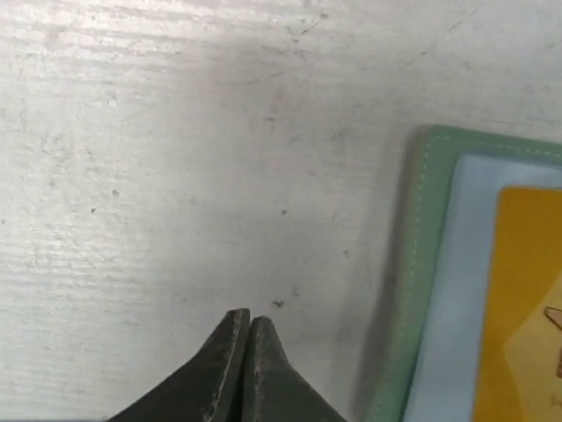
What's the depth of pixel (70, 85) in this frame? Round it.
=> 15 cm.
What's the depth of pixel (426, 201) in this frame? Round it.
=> 16 cm.
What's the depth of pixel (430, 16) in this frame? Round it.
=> 15 cm.
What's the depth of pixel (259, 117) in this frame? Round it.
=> 16 cm.
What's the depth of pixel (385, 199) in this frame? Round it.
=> 16 cm.
